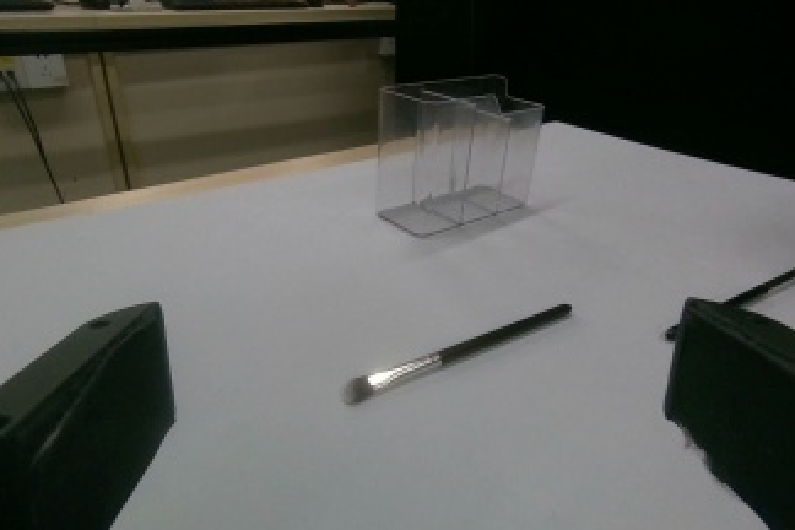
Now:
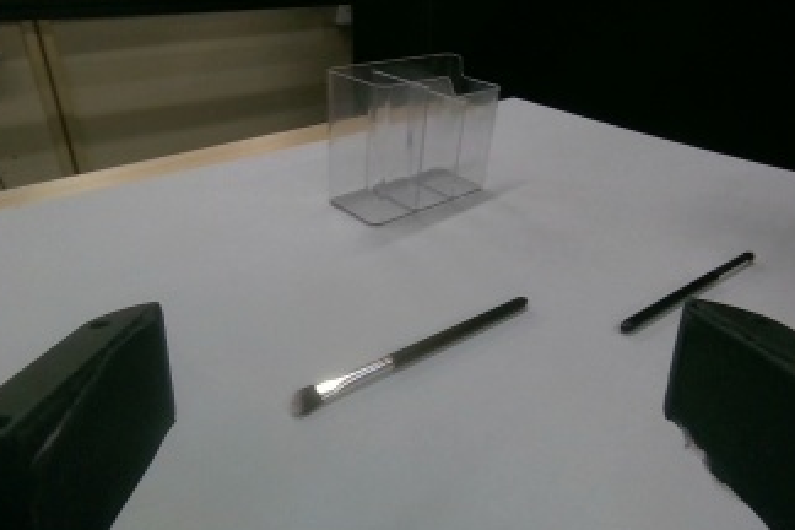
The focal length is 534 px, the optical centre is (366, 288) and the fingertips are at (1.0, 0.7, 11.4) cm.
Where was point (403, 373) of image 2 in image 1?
[449, 370]
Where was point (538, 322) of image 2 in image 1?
[582, 328]
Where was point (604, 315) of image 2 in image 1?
[649, 323]
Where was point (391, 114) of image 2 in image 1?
[439, 132]
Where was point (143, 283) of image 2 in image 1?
[182, 288]
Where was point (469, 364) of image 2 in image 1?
[514, 364]
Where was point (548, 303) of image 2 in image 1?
[592, 310]
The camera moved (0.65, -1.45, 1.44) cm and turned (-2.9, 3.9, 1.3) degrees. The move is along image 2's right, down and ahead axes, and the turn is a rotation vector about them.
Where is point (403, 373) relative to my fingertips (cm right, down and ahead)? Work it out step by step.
Same point in image 1: (449, 370)
Lens distortion: small
Without the rotation = (449, 370) rotated by (2.9, -3.9, -1.3) degrees = (413, 340)
Parallax in y = 340 - 373 = -33 px
Pixels from centre = 340 - 288 = 52 px
Depth = (focal length * move down - pixels from centre * move ahead) / parallax = (534 * (-1.45) - 52 * 1.44) / (-33) = (-774.3 - 74.88) / (-33) = -849.18 / (-33) = 25.7 cm
Right of the camera = (x - centre x) * depth / focal length = (403 - 366) * 25.7 / 534 = 1.8 cm
Down from the camera = (y - centre y) * depth / focal length = (373 - 288) * 25.7 / 534 = 4.1 cm
Offset = (right, down, depth) - fingertips = (1.8, 4.1, 25.7) - (1.0, 0.7, 11.4) = (0.8, 3.4, 14.3) cm
Between the fingers? no
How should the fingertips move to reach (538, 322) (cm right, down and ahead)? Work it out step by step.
Same point in image 1: (582, 328)
Lens distortion: small
Without the rotation = (582, 328) rotated by (2.9, -3.9, -1.3) degrees = (541, 296)
Parallax in y = 296 - 322 = -26 px
Pixels from centre = 296 - 288 = 8 px
Depth = (focal length * move down - pixels from centre * move ahead) / parallax = (534 * (-1.45) - 8 * 1.44) / (-26) = (-774.3 - 11.52) / (-26) = -785.82 / (-26) = 30.2 cm
Right of the camera = (x - centre x) * depth / focal length = (538 - 366) * 30.2 / 534 = 9.7 cm
Down from the camera = (y - centre y) * depth / focal length = (322 - 288) * 30.2 / 534 = 1.9 cm
Offset = (right, down, depth) - fingertips = (9.7, 1.9, 30.2) - (1.0, 0.7, 11.4) = (8.7, 1.2, 18.8) cm
Between the fingers? no
